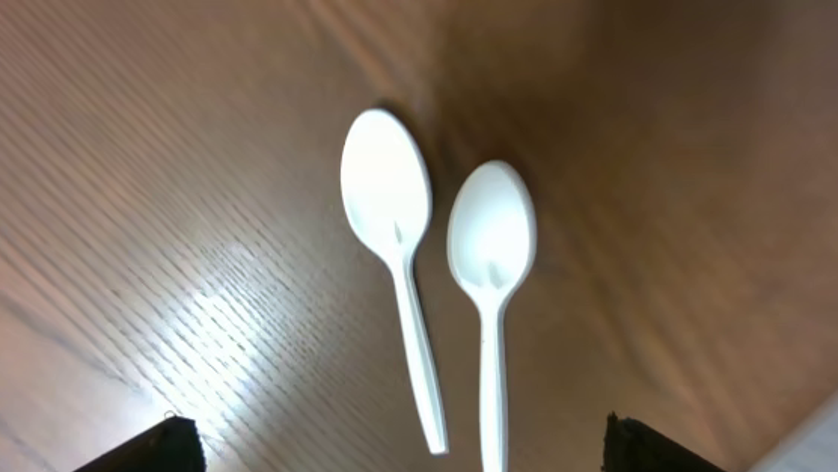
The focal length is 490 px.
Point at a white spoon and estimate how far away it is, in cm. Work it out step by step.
Location: (385, 183)
Edges: (366, 112), (445, 431)
Size in the image = √((445 − 366)² + (431 − 112)²) = 329 px
Real size ≈ 15.7 cm
Depth = focal length × real size ÷ size in the image = 490 × 15.7 ÷ 329 = 23.4 cm
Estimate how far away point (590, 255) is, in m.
0.228
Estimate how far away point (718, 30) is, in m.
0.208
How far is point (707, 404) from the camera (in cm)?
24.6
